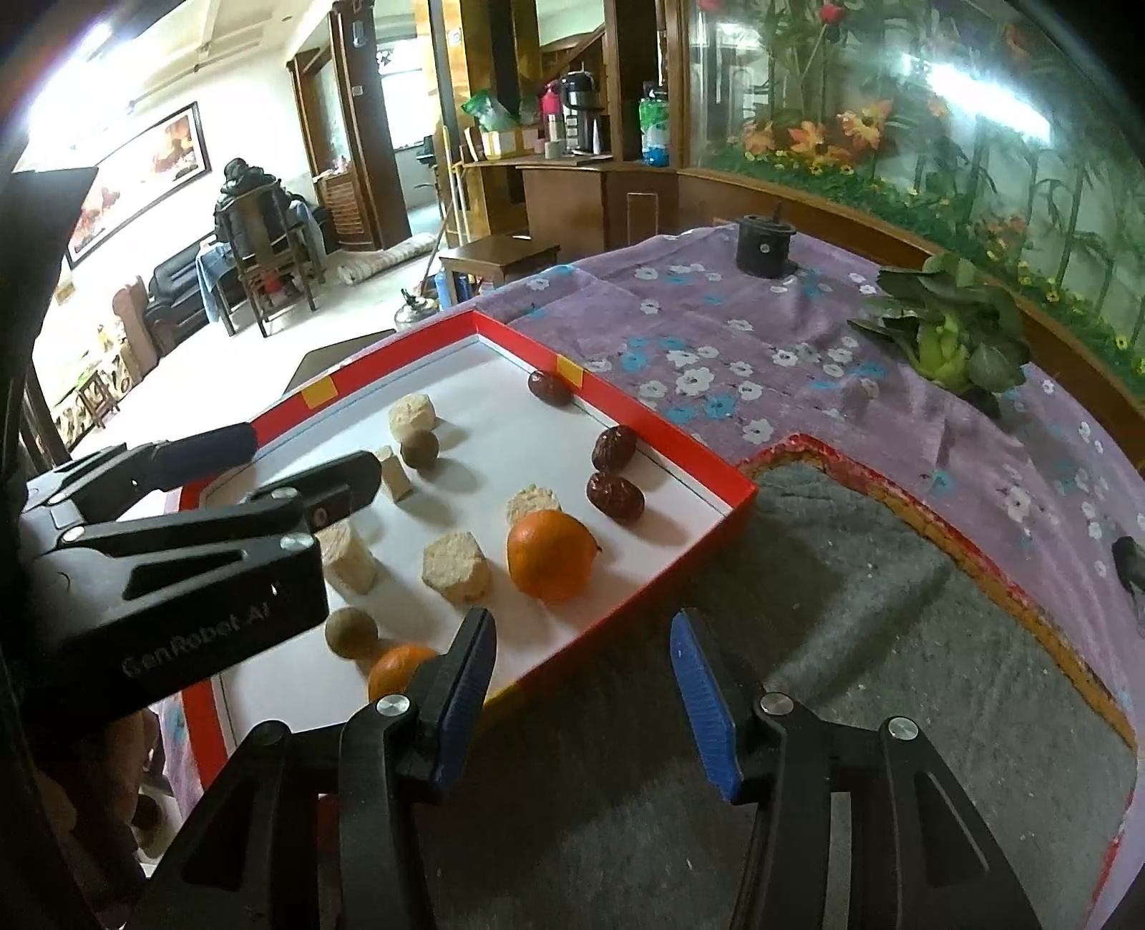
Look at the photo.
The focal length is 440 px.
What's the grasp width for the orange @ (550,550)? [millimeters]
33 mm
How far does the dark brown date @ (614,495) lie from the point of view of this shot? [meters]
Its depth is about 0.194 m.
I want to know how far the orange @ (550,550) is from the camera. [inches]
I'd estimate 6.1 in.
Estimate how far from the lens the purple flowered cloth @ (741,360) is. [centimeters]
Approximately 29.6 cm.
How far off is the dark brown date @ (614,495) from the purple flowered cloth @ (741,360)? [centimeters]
I get 17.8 cm.
